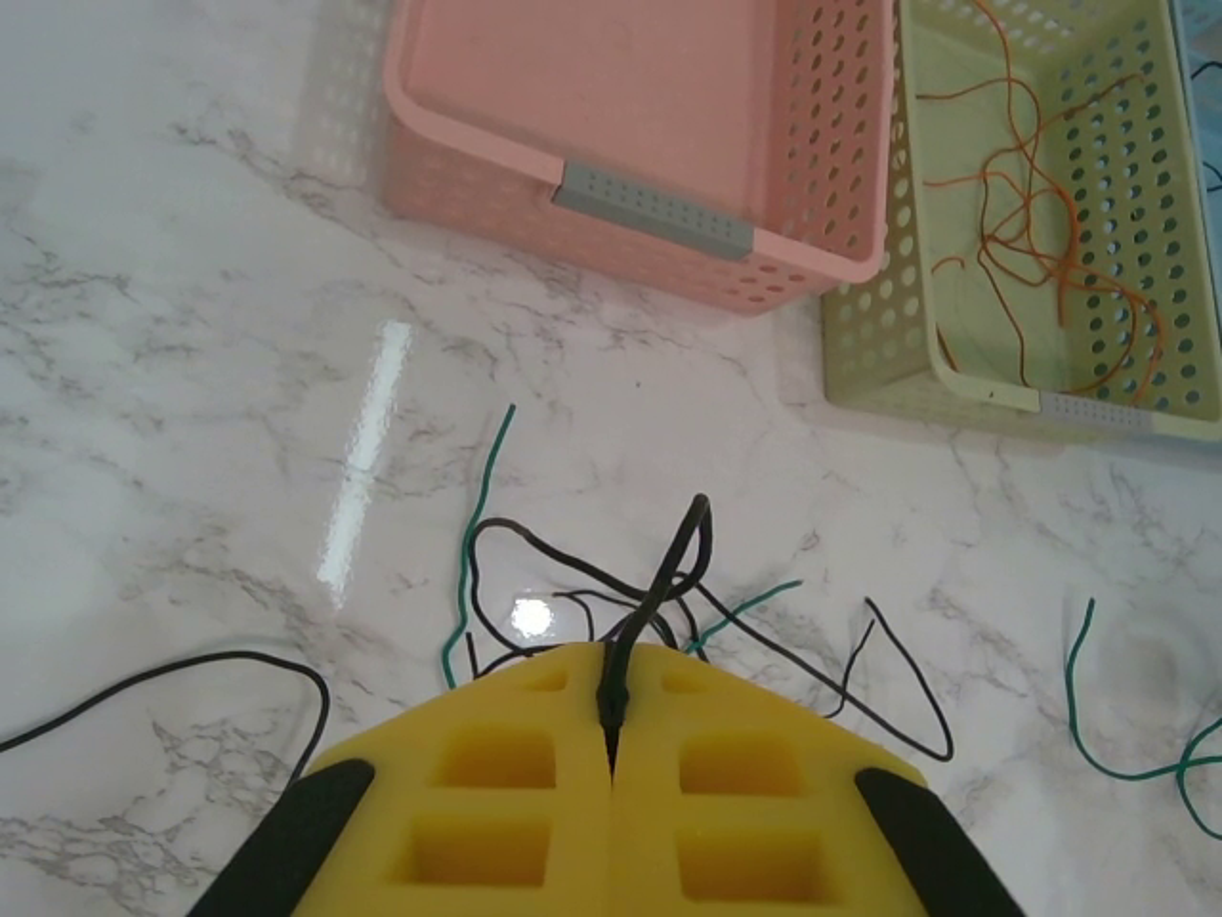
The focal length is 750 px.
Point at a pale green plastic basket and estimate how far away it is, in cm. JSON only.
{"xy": [1121, 157], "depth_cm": 45.5}
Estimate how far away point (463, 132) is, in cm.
24.8
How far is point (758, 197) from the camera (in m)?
0.398
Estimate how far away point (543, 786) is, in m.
0.070
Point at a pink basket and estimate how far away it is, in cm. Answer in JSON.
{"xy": [690, 148], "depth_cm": 38.6}
